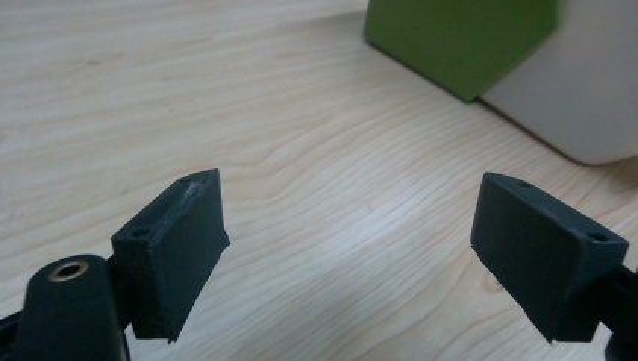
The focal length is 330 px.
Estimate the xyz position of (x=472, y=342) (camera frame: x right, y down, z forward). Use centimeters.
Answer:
(6.0, 6.3, 12.7)

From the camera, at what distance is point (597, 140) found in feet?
0.623

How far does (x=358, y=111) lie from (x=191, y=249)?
17.4 centimetres

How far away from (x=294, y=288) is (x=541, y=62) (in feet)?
0.638

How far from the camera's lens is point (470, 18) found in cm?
21.6

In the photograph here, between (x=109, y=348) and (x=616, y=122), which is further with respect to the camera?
(x=616, y=122)

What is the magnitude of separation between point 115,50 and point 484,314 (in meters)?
0.305

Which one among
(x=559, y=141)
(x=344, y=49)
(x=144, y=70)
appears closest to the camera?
(x=559, y=141)

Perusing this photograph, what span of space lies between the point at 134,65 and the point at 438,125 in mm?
226

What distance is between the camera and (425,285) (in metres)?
0.142

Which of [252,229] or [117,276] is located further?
[252,229]

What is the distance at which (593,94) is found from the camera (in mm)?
182

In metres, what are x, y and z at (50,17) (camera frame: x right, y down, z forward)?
(-0.239, -0.145, 0.291)

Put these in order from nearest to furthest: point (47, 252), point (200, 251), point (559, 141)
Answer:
point (200, 251)
point (47, 252)
point (559, 141)

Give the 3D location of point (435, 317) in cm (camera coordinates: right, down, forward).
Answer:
(4.7, 5.6, 13.2)

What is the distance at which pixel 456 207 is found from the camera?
174mm

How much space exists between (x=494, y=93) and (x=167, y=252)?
0.775 ft

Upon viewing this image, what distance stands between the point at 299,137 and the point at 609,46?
17.1 cm

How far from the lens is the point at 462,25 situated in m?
0.221

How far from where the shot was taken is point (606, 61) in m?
0.172

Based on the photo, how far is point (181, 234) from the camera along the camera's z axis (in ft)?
0.233

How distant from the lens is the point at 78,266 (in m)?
0.061

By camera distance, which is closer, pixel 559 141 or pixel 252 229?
pixel 252 229
